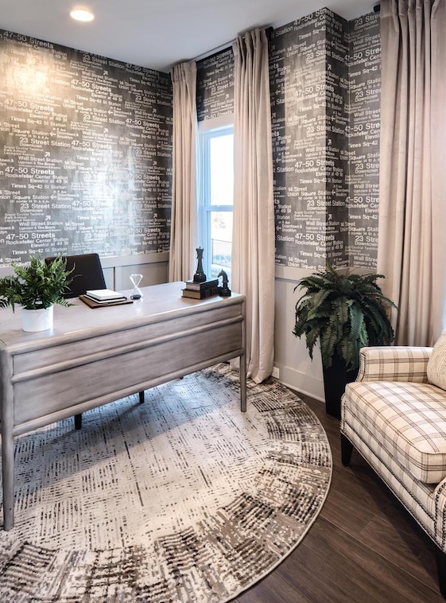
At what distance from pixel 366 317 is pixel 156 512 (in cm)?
169

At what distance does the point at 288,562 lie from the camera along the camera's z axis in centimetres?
171

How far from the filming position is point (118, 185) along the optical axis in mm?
4014

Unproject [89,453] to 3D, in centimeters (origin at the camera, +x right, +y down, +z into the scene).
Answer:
(-75, 85, 249)

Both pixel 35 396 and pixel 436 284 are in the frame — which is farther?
pixel 436 284

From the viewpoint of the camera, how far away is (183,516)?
196cm

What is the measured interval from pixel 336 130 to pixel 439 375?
6.05 feet

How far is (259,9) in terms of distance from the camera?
3022 mm

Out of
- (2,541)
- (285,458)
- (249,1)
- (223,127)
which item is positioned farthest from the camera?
(223,127)

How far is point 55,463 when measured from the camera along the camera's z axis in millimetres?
2376

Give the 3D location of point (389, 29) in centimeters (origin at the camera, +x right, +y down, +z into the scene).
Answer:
(104, -170, 286)

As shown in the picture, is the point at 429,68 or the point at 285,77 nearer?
the point at 429,68

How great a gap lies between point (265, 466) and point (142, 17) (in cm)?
301

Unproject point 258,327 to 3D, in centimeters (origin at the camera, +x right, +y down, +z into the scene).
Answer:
(28, 21, 357)

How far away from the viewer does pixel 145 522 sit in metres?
1.92

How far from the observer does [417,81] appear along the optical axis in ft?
8.96

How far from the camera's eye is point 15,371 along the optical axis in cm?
183

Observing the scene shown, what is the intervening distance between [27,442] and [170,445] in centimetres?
84

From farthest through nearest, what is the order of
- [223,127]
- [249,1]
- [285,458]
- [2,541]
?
[223,127] → [249,1] → [285,458] → [2,541]

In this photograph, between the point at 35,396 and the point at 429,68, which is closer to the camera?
the point at 35,396

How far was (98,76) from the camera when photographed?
3.80m

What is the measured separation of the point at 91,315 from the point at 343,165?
2065mm

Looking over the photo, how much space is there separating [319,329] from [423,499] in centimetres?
125
